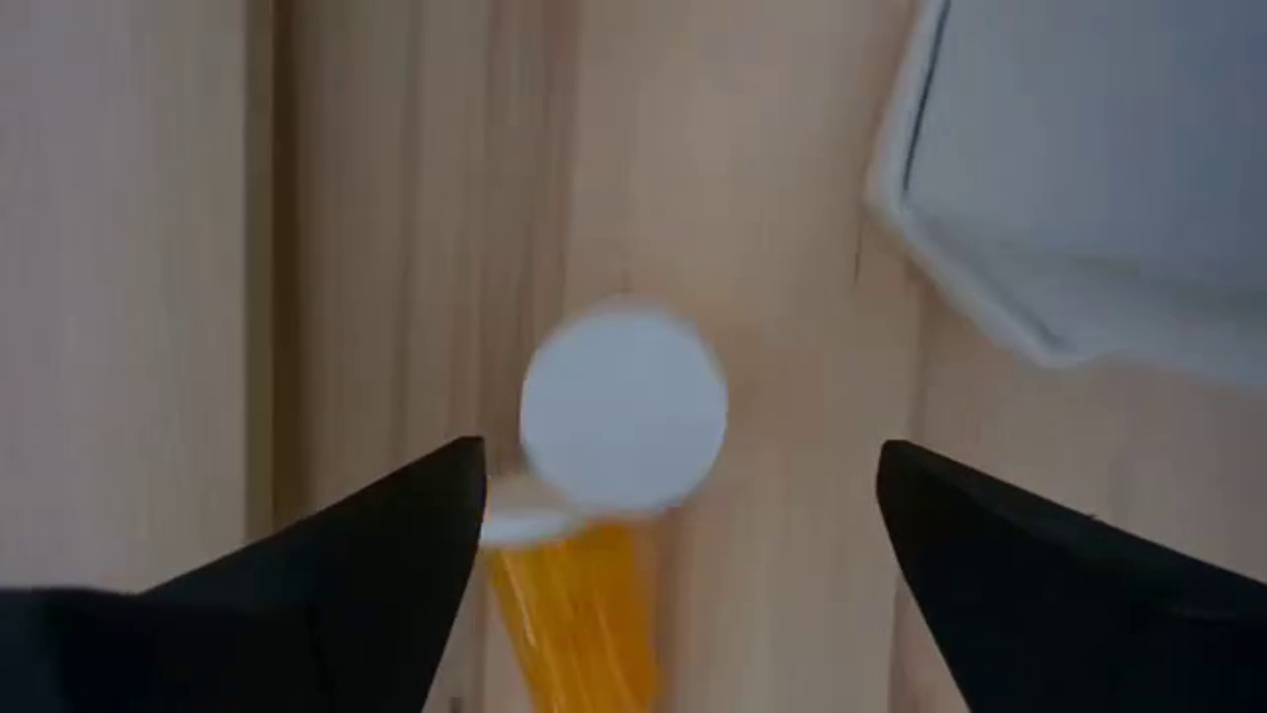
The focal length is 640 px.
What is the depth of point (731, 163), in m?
0.200
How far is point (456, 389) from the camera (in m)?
0.204
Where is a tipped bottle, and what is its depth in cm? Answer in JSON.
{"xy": [573, 603], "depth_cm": 19.8}
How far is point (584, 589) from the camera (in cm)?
19.8
